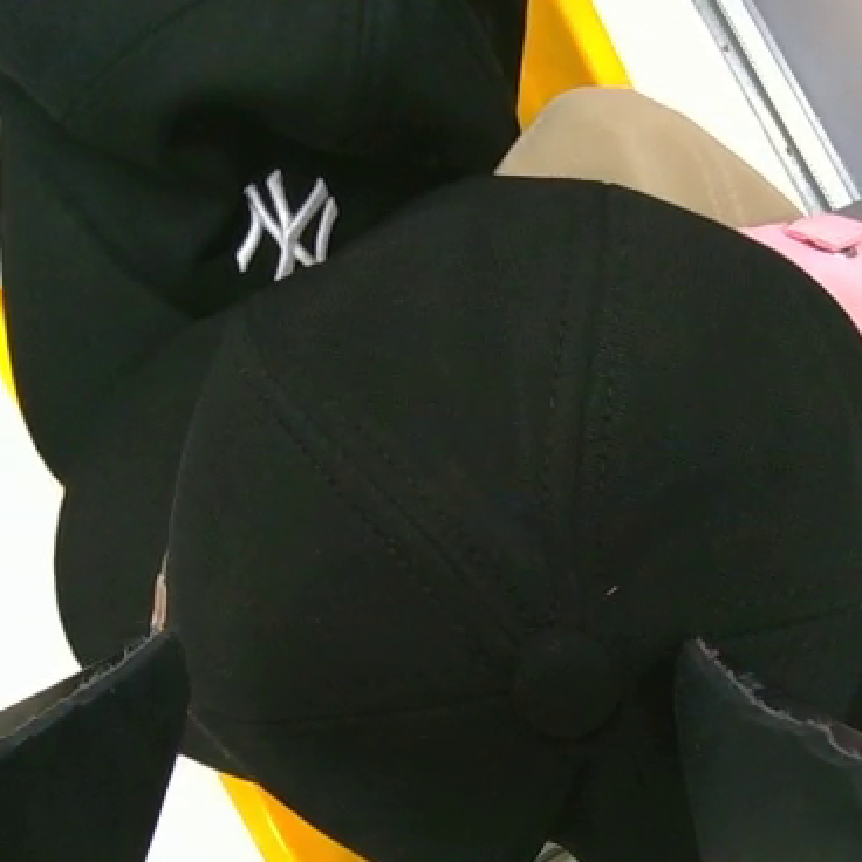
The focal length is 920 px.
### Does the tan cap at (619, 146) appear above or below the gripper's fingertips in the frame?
Above

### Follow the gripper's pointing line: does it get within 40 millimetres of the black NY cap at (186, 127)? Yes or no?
No

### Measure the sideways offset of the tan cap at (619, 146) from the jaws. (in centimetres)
Right by 5.1 centimetres

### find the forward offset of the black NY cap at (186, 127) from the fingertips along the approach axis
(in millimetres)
Approximately 161 millimetres

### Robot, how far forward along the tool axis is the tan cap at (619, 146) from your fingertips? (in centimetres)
Approximately 18.7 centimetres

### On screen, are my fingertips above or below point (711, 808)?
Above

